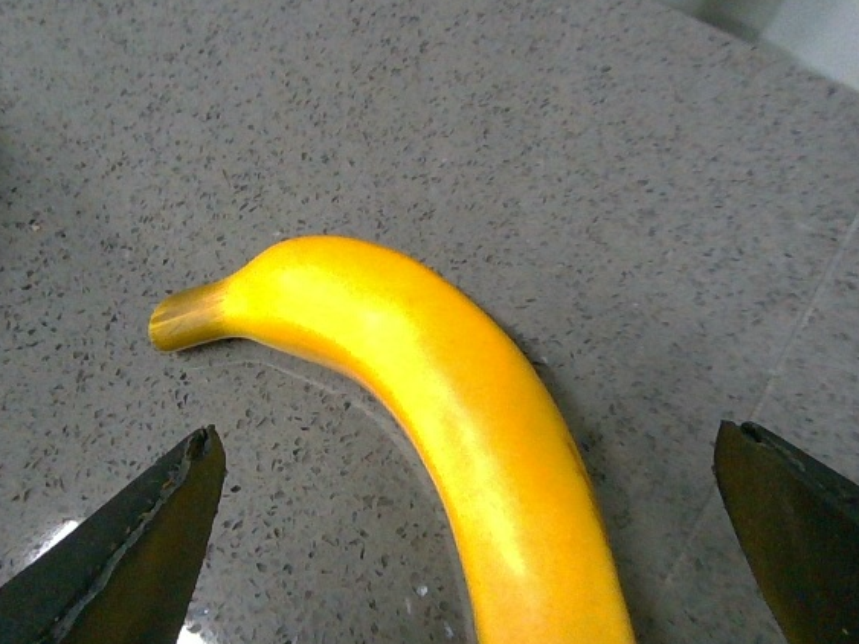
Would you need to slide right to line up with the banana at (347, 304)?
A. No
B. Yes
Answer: A
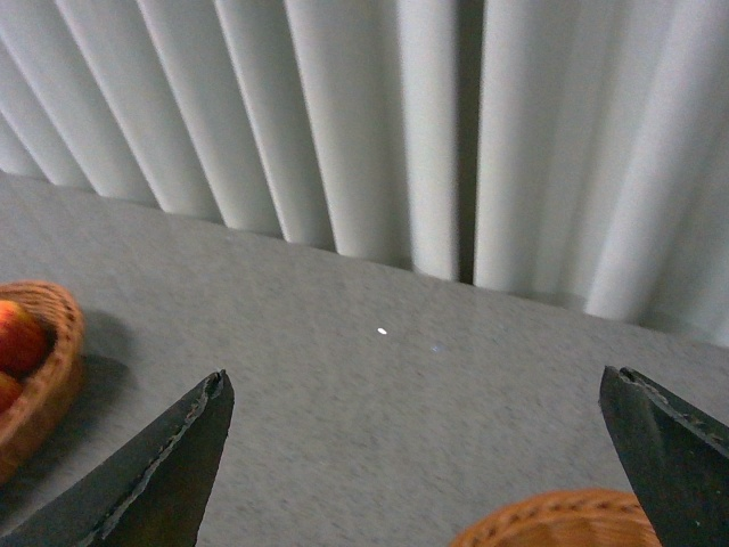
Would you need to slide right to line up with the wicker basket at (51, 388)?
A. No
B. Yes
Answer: A
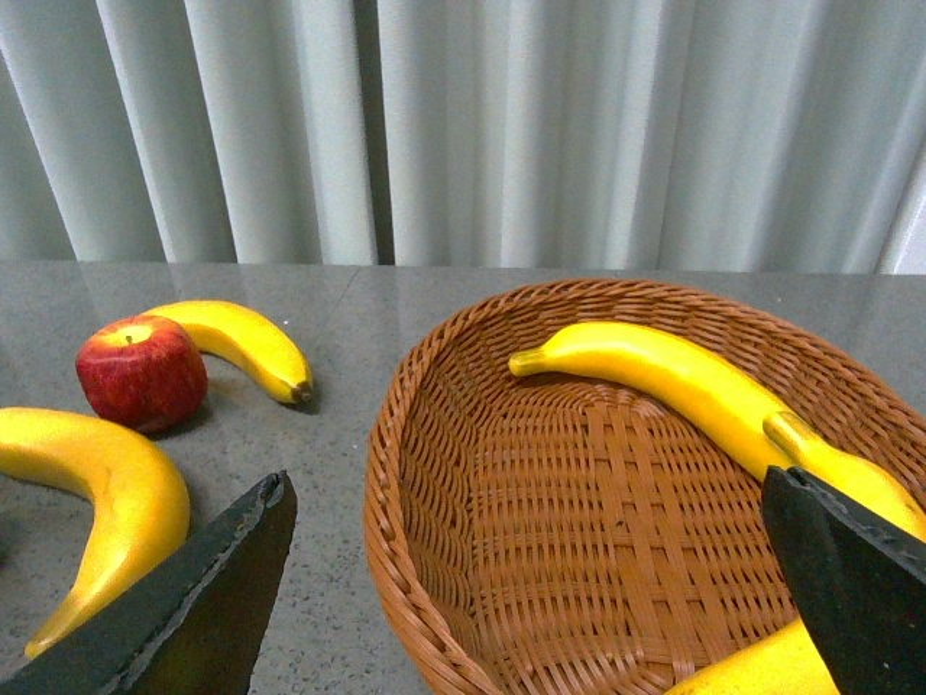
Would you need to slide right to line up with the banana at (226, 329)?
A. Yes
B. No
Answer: B
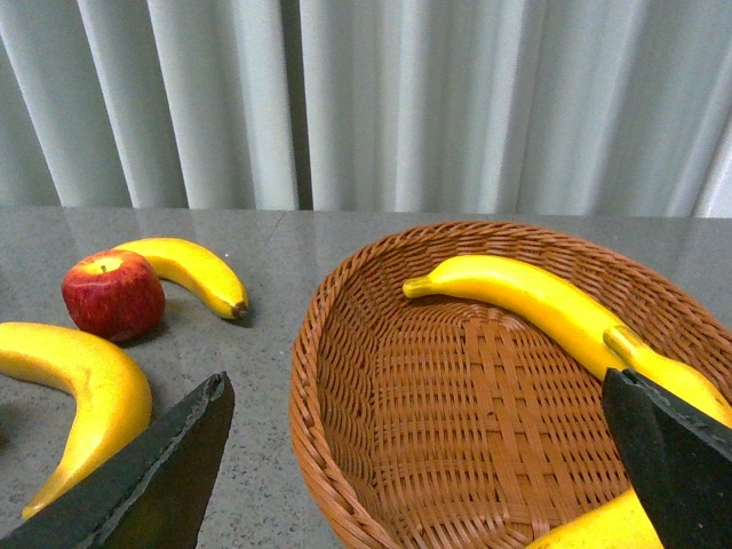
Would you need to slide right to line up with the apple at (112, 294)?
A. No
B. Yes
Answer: A
